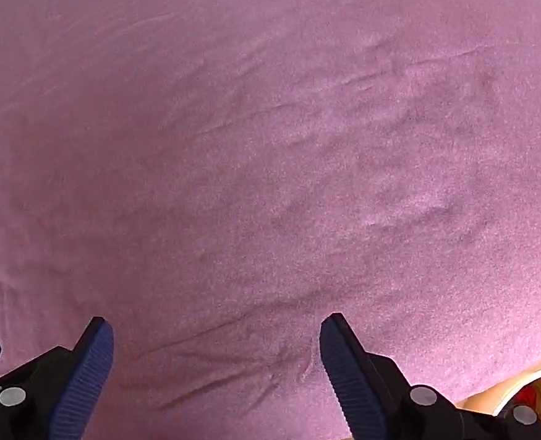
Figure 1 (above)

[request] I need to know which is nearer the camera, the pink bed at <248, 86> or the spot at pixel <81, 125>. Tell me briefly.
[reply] Should be the pink bed at <248, 86>.
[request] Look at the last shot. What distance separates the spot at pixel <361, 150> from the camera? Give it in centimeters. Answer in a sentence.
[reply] It's 41.5 cm away.
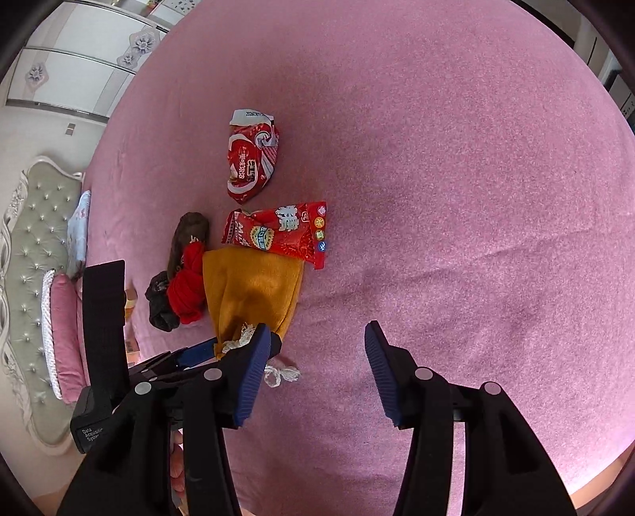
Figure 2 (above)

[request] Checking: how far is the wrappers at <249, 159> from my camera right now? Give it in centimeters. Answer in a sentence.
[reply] That's 20.4 cm.
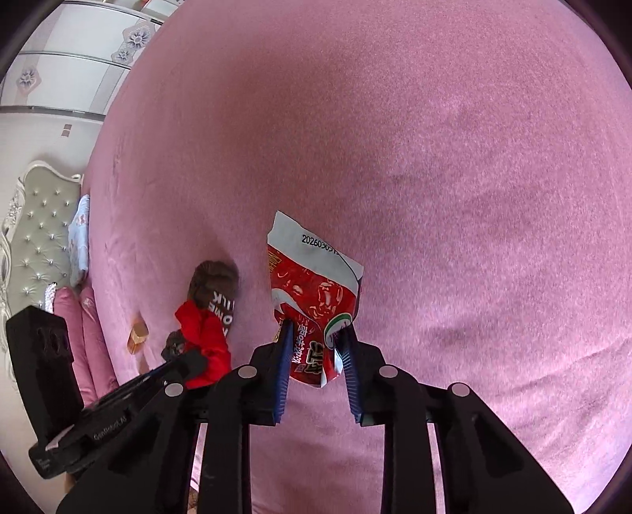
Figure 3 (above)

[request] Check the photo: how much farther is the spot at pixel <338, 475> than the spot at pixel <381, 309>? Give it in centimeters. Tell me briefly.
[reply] 3.8 cm behind.
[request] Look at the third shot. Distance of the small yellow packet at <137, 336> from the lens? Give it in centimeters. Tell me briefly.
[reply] 35.6 cm or so.
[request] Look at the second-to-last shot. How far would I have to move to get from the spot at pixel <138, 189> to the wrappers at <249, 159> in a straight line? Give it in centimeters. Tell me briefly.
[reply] roughly 42.3 cm
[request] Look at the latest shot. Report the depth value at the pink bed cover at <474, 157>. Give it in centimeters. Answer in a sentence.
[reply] The pink bed cover at <474, 157> sits about 10.6 cm away.
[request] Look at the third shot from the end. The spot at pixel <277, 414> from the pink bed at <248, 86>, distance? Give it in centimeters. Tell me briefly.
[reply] Somewhere around 40.2 cm.
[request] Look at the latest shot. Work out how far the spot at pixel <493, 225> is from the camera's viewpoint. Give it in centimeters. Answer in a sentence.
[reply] It's about 10.4 cm away.
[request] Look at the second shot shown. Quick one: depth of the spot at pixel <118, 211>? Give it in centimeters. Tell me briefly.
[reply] Maybe 52.1 cm.
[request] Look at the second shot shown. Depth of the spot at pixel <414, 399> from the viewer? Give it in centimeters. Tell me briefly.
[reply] 6.8 cm or so.
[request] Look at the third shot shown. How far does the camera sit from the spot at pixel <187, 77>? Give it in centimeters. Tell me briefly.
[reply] 29.0 cm from the camera.
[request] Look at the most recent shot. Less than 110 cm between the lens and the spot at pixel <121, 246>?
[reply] Yes.
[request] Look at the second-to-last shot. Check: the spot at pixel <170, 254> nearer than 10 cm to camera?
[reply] No.
